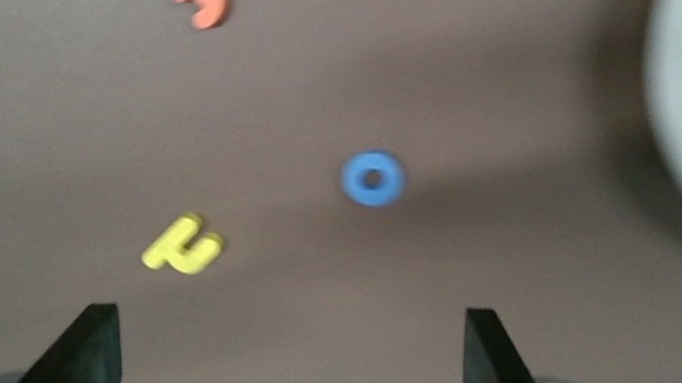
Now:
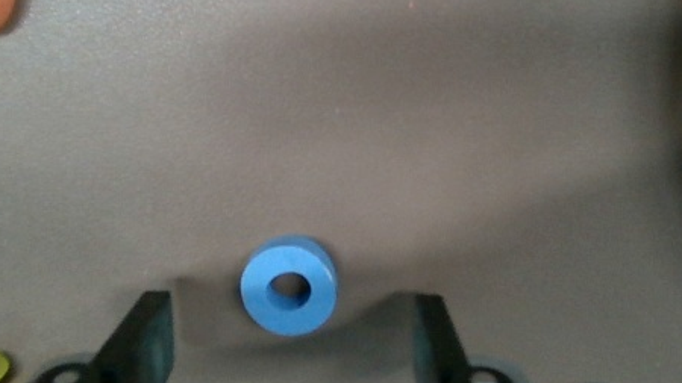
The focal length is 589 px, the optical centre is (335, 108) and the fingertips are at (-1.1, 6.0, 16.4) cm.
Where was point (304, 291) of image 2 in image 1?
[381, 179]
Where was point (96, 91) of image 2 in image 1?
[267, 63]
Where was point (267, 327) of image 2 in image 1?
[357, 200]
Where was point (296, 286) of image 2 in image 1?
[376, 177]
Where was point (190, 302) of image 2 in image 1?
[311, 185]
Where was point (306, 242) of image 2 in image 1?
[383, 154]
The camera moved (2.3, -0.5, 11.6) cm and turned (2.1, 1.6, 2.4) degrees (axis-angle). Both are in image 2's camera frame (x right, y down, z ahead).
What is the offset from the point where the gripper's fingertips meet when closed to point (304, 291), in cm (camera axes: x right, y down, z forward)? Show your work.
Same point in image 1: (381, 179)
Lens distortion: small
With the camera's turn undone = (381, 179) rotated by (-2.1, -1.6, -2.4) degrees = (368, 199)
Disparity in y = 199 - 291 = -92 px
Pixels from centre = 199 - 108 = 91 px
Depth = (focal length · move down - pixels from centre · move ahead) / disparity = (589 · (-0.5) - 91 · 11.6) / (-92) = (-294.5 - 1055.6) / (-92) = -1350.1 / (-92) = 14.7 cm
Right of the camera = (x - centre x) · depth / focal length = (304 - 335) · 14.7 / 589 = -0.8 cm
Down from the camera = (y - centre y) · depth / focal length = (291 - 108) · 14.7 / 589 = 4.6 cm
From the fingertips = (right, down, depth) - fingertips = (-0.8, 4.6, 14.7) - (-1.1, 6.0, 16.4) = (0.3, -1.4, -1.7) cm
Would closing now pinch that exact spot? maybe
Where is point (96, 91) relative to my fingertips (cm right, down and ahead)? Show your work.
Same point in image 1: (267, 63)
Lens distortion: small
With the camera's turn undone = (267, 63) rotated by (-2.1, -1.6, -2.4) degrees = (249, 88)
Disparity in x = 249 - 96 = 153 px
Pixels from centre = 249 - 335 = -86 px
Depth = (focal length · move right - pixels from centre · move ahead) / disparity = (589 · 2.3 - (-86) · 11.6) / 153 = (1354.7 - (-997.6)) / 153 = 2352.3 / 153 = 15.4 cm
Right of the camera = (x - centre x) · depth / focal length = (96 - 335) · 15.4 / 589 = -6.2 cm
Down from the camera = (y - centre y) · depth / focal length = (91 - 108) · 15.4 / 589 = -0.4 cm
From the fingertips = (right, down, depth) - fingertips = (-6.2, -0.4, 15.4) - (-1.1, 6.0, 16.4) = (-5.1, -6.4, -1.0) cm
Would closing now pinch that exact spot? no
